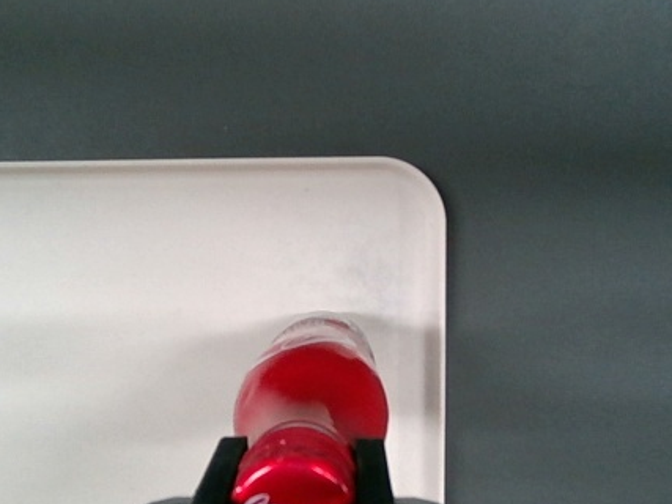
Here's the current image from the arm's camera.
The vector from the surface at (x=447, y=468) to the surface at (x=101, y=207) has a length of 23.6 centimetres.
The surface at (x=16, y=336) lies at roughly 33.2 centimetres from the camera.
In camera coordinates, the surface at (x=232, y=329) has a depth of 32.8 centimetres.
Measured in 3D, the distance from the surface at (x=649, y=304) to the surface at (x=232, y=329) is 22.4 centimetres.
Going straight from the surface at (x=57, y=207) to the surface at (x=36, y=396) covers 10.6 centimetres.
The surface at (x=36, y=396) sits 33.3 centimetres from the camera.
As far as I can tell, the surface at (x=447, y=468) is 32.8 centimetres from the camera.
